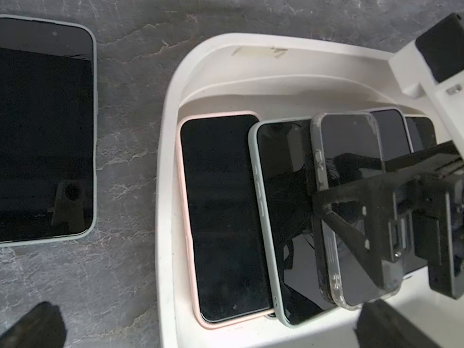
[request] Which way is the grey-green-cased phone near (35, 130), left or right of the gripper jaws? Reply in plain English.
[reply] Relative to my fingers, the grey-green-cased phone near (35, 130) is on my left.
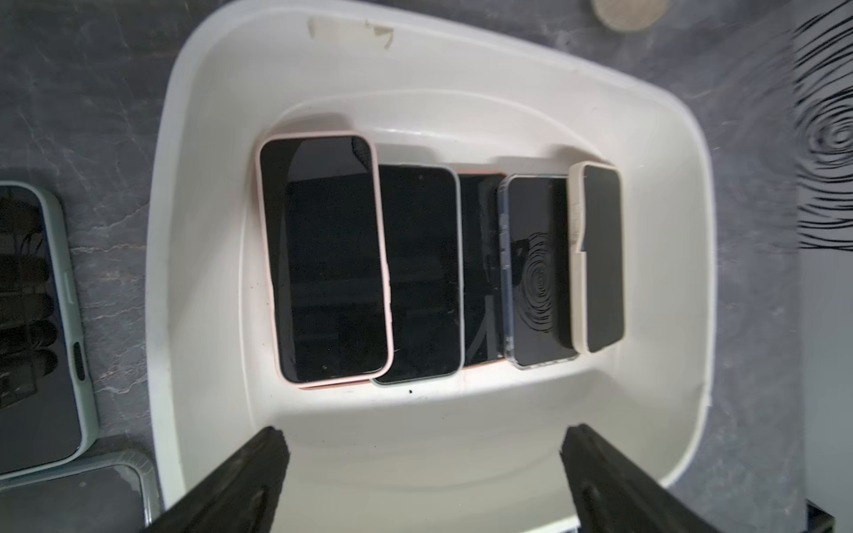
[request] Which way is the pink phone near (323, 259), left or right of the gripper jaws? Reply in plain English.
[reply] Relative to my fingers, the pink phone near (323, 259) is on my left.
